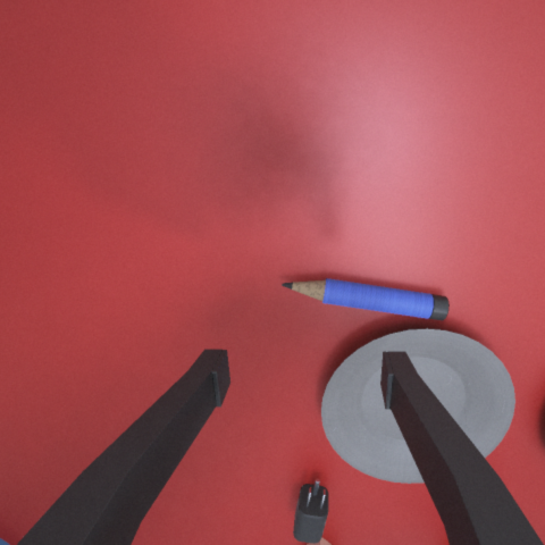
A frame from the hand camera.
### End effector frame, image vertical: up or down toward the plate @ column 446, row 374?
down

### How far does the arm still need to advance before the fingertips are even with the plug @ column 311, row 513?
82 mm

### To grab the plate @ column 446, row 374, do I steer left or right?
right

